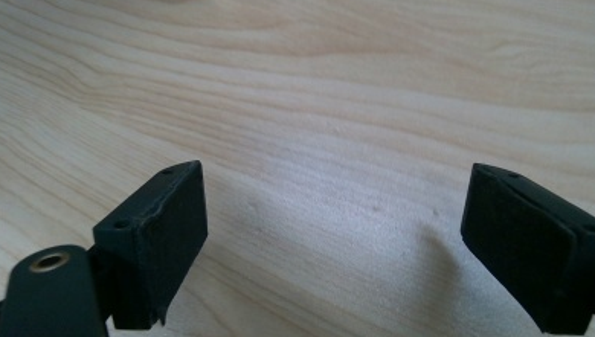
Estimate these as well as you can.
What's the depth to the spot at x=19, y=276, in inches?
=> 2.3 in
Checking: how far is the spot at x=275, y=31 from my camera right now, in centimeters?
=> 16.1 cm
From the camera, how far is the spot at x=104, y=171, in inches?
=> 5.0 in
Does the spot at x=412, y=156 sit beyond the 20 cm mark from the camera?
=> Nope
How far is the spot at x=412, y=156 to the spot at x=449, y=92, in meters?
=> 0.038 m
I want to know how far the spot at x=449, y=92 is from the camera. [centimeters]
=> 14.1 cm
